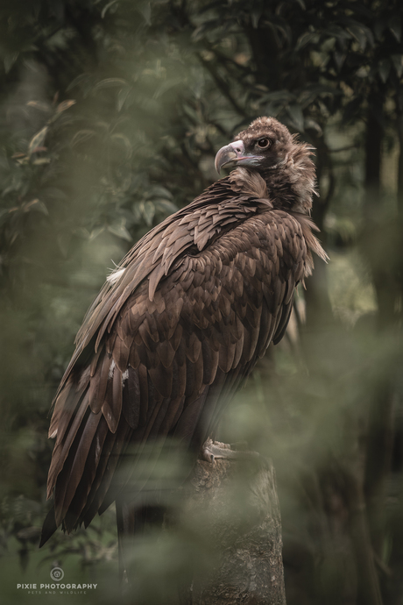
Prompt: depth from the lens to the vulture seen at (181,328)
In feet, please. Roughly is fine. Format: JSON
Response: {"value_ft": 5}

